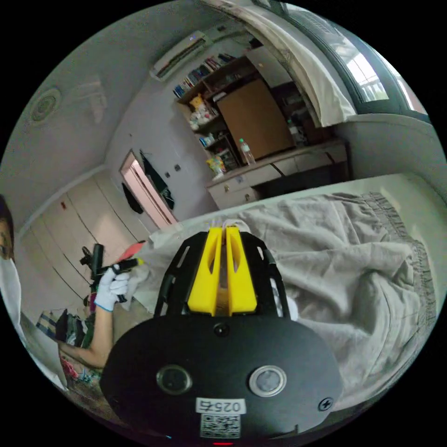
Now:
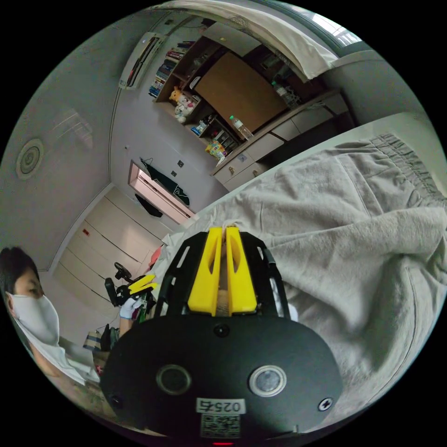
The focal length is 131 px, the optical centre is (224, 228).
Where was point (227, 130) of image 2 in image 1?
[232, 150]
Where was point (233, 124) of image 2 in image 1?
[240, 146]
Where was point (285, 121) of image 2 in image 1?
[288, 157]
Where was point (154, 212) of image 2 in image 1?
[135, 207]
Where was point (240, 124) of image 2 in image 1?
[247, 149]
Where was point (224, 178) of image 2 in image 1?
[217, 193]
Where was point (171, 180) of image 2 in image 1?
[162, 180]
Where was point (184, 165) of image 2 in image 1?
[180, 170]
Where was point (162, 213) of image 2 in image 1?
[143, 211]
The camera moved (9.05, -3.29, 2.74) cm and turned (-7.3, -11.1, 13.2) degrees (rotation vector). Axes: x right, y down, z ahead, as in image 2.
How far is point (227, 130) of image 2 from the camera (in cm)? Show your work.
Same point in image 1: (232, 150)
Lens distortion: too large to triangulate
Depth by eye ≈ 131.6 cm
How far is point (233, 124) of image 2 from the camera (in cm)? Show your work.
Same point in image 1: (240, 146)
Lens distortion: too large to triangulate
Depth by eye ≈ 105.8 cm
